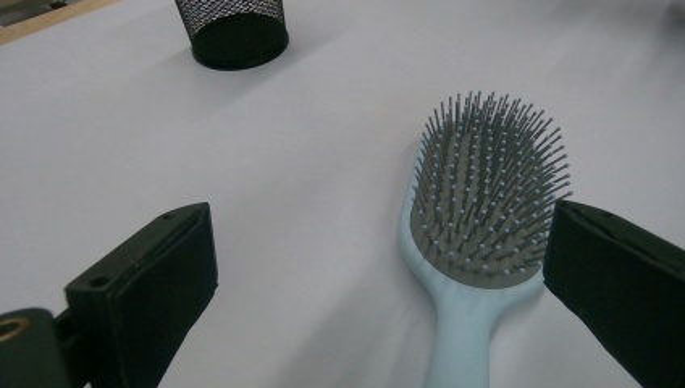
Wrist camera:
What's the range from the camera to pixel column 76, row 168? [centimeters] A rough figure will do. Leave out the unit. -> 22
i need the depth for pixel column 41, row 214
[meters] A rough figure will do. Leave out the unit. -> 0.20
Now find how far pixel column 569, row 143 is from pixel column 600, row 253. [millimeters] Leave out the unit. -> 174
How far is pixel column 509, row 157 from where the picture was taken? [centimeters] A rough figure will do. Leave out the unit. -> 18
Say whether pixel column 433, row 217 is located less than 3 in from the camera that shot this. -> no
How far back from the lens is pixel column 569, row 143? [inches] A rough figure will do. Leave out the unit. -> 9
